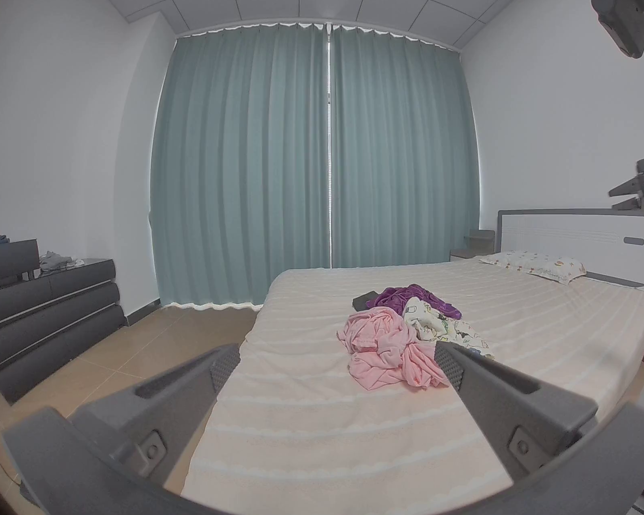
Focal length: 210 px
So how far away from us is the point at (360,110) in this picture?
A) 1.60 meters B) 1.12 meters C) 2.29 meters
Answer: A
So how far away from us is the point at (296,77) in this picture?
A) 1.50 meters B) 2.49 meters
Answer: A
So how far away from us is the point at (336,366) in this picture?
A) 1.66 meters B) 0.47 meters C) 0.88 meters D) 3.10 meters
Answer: B
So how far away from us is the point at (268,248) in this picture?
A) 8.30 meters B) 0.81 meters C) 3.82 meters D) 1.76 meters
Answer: D
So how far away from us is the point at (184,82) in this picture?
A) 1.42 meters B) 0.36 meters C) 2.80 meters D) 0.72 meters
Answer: A
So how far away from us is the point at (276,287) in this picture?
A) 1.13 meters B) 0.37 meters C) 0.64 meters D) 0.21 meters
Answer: A
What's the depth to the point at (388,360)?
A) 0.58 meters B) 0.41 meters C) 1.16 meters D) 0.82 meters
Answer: B
